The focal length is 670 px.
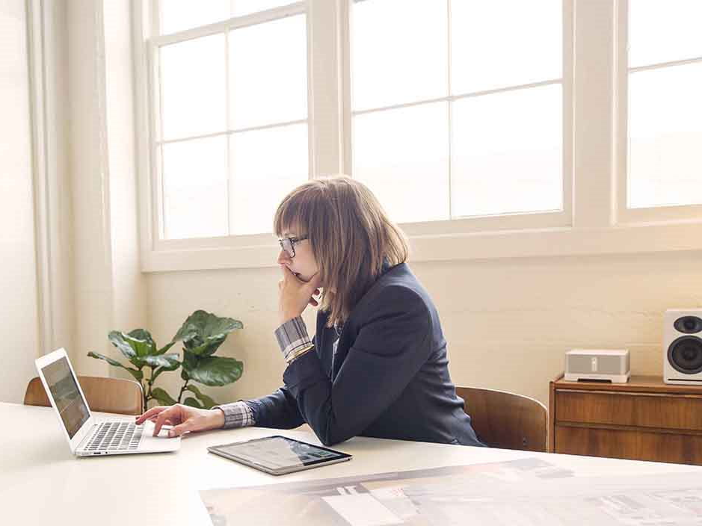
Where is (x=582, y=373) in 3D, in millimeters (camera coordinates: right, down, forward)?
(836, 399, 2452)

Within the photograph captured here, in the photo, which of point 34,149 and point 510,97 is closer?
point 510,97

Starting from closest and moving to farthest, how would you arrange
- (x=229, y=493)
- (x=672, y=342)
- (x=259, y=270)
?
(x=229, y=493)
(x=672, y=342)
(x=259, y=270)

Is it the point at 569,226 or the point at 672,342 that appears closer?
the point at 672,342

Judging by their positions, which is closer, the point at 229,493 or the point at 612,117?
the point at 229,493

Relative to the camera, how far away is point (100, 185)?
12.5 feet

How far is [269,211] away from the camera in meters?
3.64

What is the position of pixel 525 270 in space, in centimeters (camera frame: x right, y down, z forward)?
(74, 3, 285)

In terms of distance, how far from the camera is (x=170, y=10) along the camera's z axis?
3989mm

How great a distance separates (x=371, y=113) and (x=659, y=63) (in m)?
1.28

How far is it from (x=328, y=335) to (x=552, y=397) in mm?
1070

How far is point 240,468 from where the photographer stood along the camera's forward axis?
4.03ft

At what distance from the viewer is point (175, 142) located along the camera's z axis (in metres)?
3.94

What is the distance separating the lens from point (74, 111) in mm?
3913

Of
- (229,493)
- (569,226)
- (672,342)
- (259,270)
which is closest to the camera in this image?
(229,493)

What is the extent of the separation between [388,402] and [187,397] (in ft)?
8.50

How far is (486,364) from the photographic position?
294cm

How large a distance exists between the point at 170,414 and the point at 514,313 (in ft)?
5.73

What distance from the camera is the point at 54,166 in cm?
384

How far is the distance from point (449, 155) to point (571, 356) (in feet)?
3.65

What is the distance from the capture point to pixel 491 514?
934 millimetres

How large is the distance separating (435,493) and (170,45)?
3550 millimetres

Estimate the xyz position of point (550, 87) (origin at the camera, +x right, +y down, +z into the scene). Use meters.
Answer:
(0.85, -0.75, 2.89)
